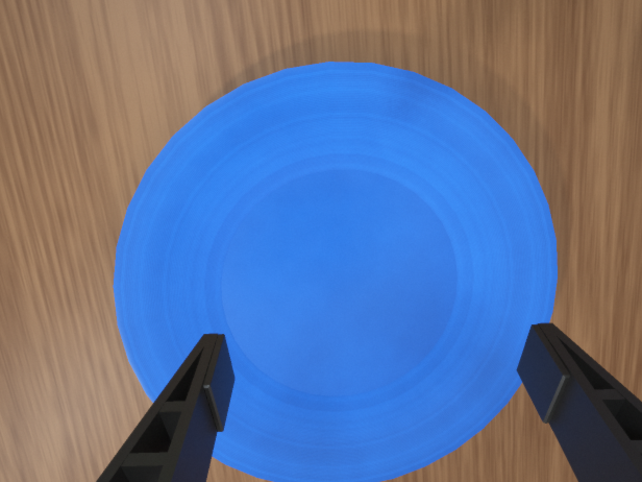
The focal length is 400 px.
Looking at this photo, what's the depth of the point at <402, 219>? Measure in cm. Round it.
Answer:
about 20 cm
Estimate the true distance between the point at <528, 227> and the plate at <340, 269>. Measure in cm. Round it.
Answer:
about 10 cm
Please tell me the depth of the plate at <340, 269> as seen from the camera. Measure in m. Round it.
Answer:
about 0.21 m
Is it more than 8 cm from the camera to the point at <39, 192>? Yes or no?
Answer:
yes
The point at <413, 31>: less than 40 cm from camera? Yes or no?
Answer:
yes
